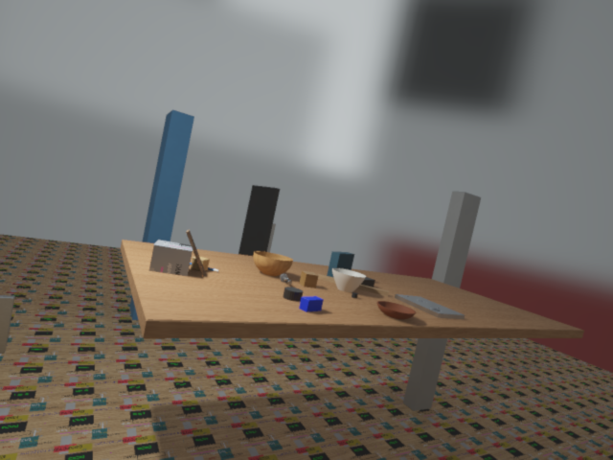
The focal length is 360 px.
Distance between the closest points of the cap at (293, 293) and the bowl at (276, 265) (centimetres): 16.5
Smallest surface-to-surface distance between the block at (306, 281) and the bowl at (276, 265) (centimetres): 4.1
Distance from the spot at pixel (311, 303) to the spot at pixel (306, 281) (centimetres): 24.2
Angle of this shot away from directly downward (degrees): 87
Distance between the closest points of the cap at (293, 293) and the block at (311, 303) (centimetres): 4.2
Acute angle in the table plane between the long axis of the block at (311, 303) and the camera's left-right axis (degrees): 47
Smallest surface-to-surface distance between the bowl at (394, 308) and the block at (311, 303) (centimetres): 16.1
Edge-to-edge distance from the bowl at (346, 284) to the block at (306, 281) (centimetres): 6.0
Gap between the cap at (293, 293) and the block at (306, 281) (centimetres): 13.8
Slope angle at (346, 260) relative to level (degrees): 90
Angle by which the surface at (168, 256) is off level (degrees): 90
